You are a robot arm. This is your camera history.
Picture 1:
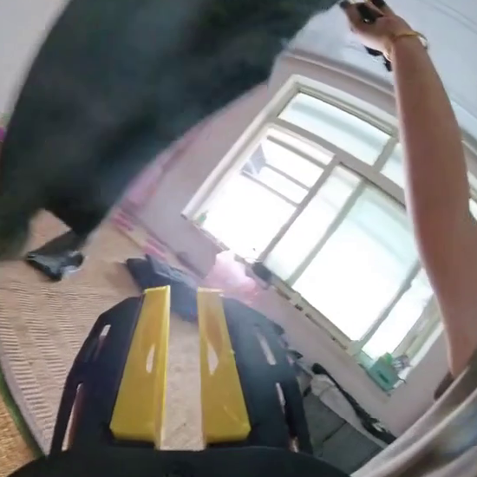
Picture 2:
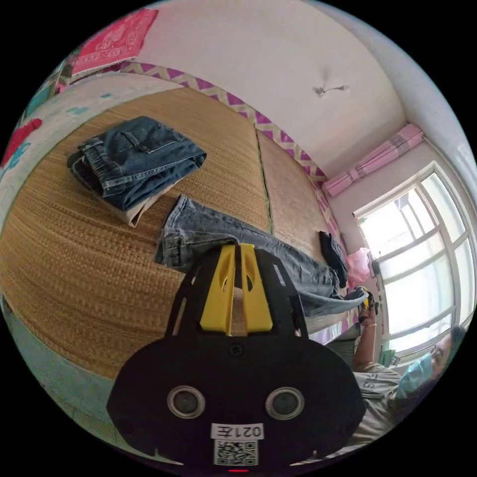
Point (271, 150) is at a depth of 5.2 ft.
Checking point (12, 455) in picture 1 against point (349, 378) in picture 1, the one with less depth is point (12, 455) in picture 1.
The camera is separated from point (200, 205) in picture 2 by 1.7 ft.
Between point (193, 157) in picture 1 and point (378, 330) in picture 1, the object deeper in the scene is point (193, 157) in picture 1.
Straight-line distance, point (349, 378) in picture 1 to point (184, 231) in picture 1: 7.8 ft.
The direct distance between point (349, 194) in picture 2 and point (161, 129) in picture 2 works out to 10.5 ft.
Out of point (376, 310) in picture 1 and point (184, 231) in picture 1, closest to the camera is point (376, 310) in picture 1.
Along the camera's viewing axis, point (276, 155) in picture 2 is 5.3 ft out.
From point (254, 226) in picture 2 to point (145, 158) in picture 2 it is 1.7 ft.
